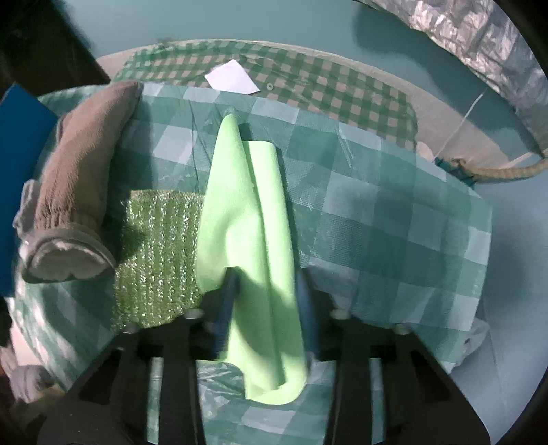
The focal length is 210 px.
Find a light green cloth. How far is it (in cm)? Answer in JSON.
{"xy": [244, 226], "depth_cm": 11.8}
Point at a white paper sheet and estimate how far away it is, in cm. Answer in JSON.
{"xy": [229, 76], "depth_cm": 52.7}
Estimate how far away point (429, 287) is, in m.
0.117
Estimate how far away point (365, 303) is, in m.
0.119
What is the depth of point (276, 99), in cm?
52.2
